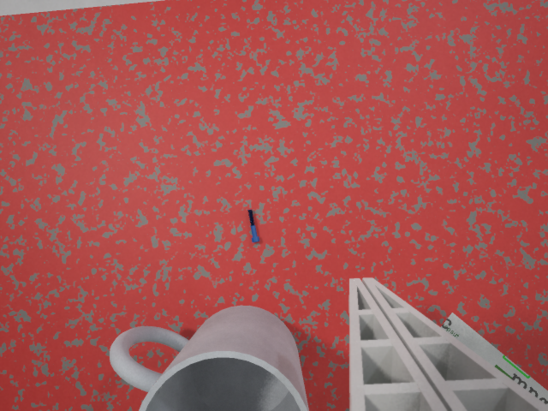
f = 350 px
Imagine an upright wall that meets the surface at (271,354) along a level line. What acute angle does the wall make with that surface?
0 deg.

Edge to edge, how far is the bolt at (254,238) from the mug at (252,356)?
2 inches.

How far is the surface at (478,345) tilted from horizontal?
0 deg.

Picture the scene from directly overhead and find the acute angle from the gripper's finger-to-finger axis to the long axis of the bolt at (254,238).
82 deg.

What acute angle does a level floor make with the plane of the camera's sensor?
5 deg.

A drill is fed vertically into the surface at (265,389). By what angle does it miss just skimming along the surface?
90 deg.

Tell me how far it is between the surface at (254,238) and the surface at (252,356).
4 inches.

